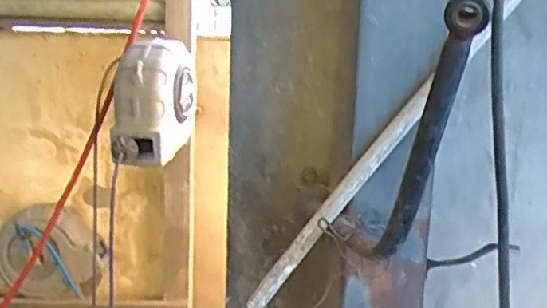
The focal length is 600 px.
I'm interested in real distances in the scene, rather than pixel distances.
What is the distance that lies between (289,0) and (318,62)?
86mm

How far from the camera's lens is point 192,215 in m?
1.926

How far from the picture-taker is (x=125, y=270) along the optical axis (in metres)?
1.939

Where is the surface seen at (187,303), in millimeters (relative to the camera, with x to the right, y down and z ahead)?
(-266, 463, 1869)

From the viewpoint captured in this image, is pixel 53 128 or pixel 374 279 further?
pixel 53 128

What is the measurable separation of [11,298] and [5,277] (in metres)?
0.134

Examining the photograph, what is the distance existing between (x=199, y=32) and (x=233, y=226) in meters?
1.168

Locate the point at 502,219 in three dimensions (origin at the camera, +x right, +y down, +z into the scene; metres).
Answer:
(0.250, 0.072, 0.659)

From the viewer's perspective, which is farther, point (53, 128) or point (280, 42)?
point (53, 128)

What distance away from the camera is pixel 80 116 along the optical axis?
193.2 cm

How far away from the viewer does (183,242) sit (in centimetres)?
182.0

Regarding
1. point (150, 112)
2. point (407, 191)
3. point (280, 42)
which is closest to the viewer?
point (407, 191)

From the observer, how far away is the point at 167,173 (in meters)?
1.774

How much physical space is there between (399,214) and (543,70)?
1.946 ft

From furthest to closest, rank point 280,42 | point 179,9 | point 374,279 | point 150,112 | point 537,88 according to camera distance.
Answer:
point 179,9, point 150,112, point 537,88, point 280,42, point 374,279

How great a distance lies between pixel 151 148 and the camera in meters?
1.428

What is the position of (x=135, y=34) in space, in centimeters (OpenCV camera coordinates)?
(-37.5, -32.3, 163.4)

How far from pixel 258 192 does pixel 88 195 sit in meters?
1.081

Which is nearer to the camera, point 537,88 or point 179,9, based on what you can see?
point 537,88

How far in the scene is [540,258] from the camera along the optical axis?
3.451 ft

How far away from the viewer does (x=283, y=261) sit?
2.236 ft

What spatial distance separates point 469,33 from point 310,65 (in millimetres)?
333

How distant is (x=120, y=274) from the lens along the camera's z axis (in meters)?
1.933
